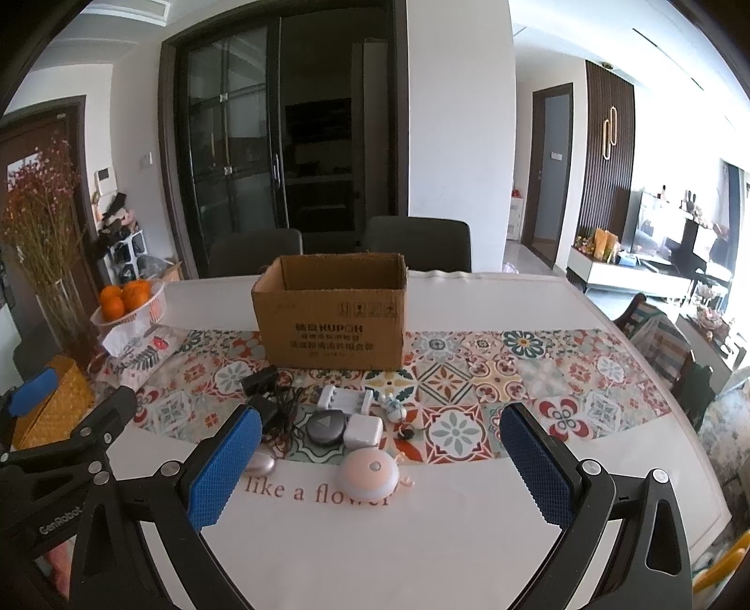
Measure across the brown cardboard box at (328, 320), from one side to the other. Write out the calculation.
True size ≈ 20.4 cm
Edges: (328, 368), (329, 255)
Apparent size = √((329 - 328)² + (368 - 255)²) = 113 px
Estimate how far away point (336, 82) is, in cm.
182.2
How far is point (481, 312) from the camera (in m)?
0.64
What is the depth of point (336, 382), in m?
0.46
